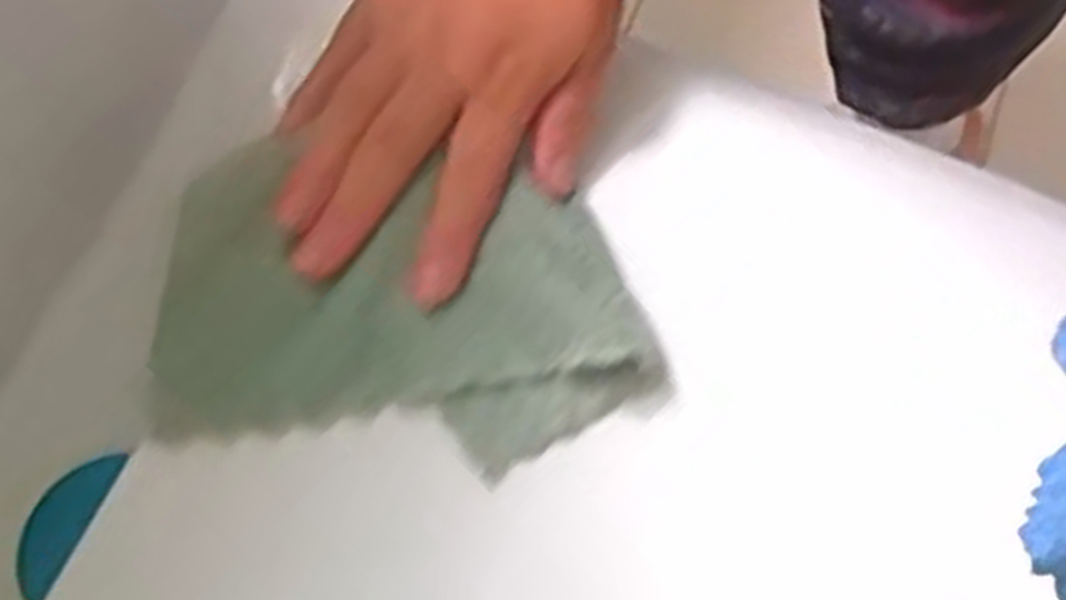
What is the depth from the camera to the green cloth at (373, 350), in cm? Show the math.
Edges: (161, 294), (667, 364)
Physical size parallel to the image plane ~ 17.1 cm
Apparent size = sqrt((667 - 161)**2 + (364 - 294)**2) = 511 px
Focal length ~ 1280 px
Depth = focal length * physical size / apparent size = 1280 * 17.1 / 511 = 42.8 cm
